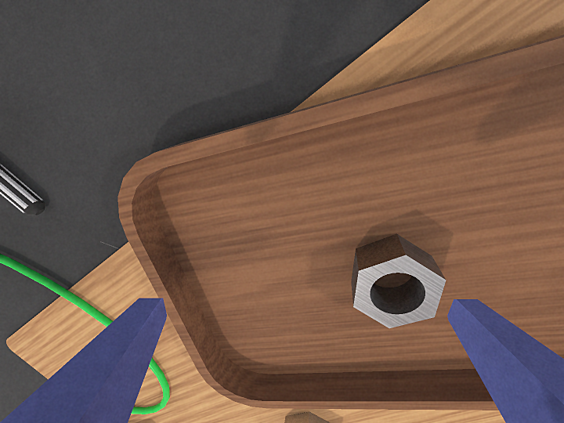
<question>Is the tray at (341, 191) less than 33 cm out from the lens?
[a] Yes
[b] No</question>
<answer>[a] Yes</answer>
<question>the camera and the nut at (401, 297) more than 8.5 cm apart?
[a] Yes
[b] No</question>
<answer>[a] Yes</answer>
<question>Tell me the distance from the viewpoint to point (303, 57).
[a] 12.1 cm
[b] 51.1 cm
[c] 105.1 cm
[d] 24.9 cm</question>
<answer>[a] 12.1 cm</answer>
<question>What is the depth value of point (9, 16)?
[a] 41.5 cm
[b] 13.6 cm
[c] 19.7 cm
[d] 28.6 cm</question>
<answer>[b] 13.6 cm</answer>
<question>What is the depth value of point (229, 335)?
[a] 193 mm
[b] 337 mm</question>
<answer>[a] 193 mm</answer>
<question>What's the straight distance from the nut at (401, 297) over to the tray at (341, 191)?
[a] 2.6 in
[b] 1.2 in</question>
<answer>[a] 2.6 in</answer>
